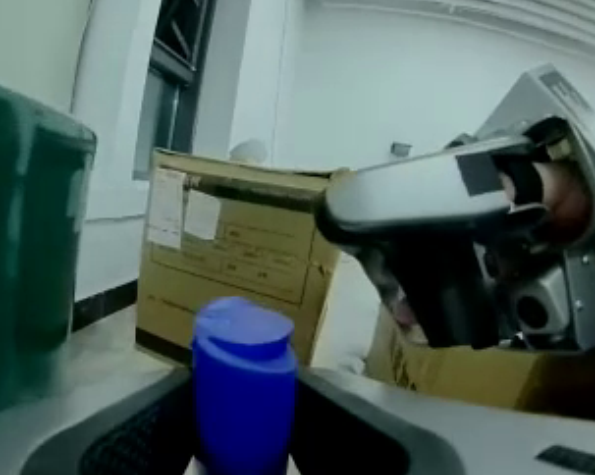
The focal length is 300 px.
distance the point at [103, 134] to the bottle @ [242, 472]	0.9 m
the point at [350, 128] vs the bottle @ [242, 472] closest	The bottle @ [242, 472]
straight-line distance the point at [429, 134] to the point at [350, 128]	0.8 m
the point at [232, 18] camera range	1.4 m
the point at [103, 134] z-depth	0.7 m
